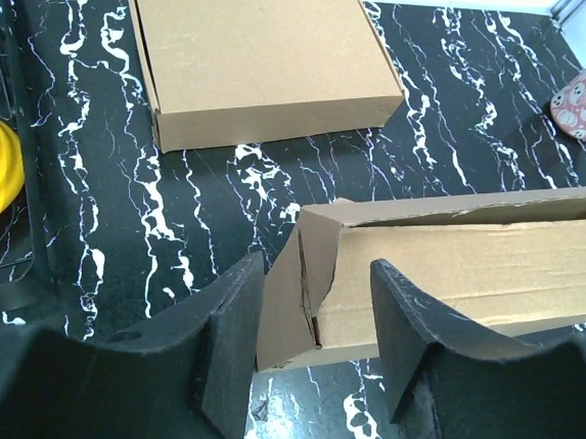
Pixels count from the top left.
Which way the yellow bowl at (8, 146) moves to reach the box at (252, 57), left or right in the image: right.
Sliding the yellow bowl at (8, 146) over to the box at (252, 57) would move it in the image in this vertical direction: up.
